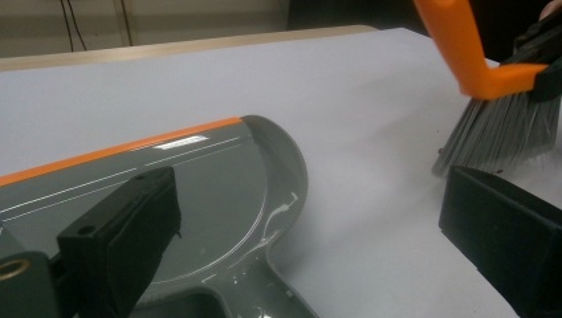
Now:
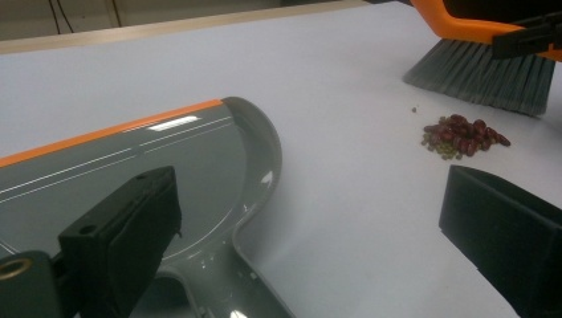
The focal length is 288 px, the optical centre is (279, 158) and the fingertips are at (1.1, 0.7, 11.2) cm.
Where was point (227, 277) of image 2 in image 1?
[259, 294]
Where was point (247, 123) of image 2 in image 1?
[266, 142]
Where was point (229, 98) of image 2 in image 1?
[248, 117]
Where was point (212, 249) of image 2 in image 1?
[245, 264]
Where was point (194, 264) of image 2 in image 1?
[226, 279]
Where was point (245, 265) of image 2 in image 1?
[279, 282]
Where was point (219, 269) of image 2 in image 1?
[251, 284]
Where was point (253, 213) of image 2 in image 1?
[284, 231]
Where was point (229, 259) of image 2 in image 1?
[262, 274]
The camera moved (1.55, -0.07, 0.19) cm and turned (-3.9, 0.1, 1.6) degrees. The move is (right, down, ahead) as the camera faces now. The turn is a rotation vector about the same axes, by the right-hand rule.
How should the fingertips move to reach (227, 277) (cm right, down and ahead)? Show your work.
Same point in image 1: (259, 294)
Lens distortion: small
Corrected for the turn = (259, 294) rotated by (3.9, -0.1, -1.6) degrees = (263, 271)
Parallax in x = 263 - 227 = 36 px
Pixels from centre = 263 - 279 = -16 px
Depth = (focal length · move right - pixels from centre · move ahead) / parallax = (288 · 1.55 - (-16) · 0.19) / 36 = (446.4 - (-3.04)) / 36 = 449.44 / 36 = 12.5 cm
Right of the camera = (x - centre x) · depth / focal length = (227 - 279) · 12.5 / 288 = -2.3 cm
Down from the camera = (y - centre y) · depth / focal length = (277 - 158) · 12.5 / 288 = 5.2 cm
Offset = (right, down, depth) - fingertips = (-2.3, 5.2, 12.5) - (1.1, 0.7, 11.2) = (-3.4, 4.5, 1.3) cm
Between the fingers? no
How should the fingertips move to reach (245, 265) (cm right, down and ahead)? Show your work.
Same point in image 1: (279, 282)
Lens distortion: small
Corrected for the turn = (279, 282) rotated by (3.9, -0.1, -1.6) degrees = (282, 259)
Parallax in x = 282 - 245 = 37 px
Pixels from centre = 282 - 279 = 3 px
Depth = (focal length · move right - pixels from centre · move ahead) / parallax = (288 · 1.55 - 3 · 0.19) / 37 = (446.4 - 0.57) / 37 = 445.83 / 37 = 12.0 cm
Right of the camera = (x - centre x) · depth / focal length = (245 - 279) · 12.0 / 288 = -1.4 cm
Down from the camera = (y - centre y) · depth / focal length = (265 - 158) · 12.0 / 288 = 4.5 cm
Offset = (right, down, depth) - fingertips = (-1.4, 4.5, 12.0) - (1.1, 0.7, 11.2) = (-2.5, 3.8, 0.8) cm
Between the fingers? no
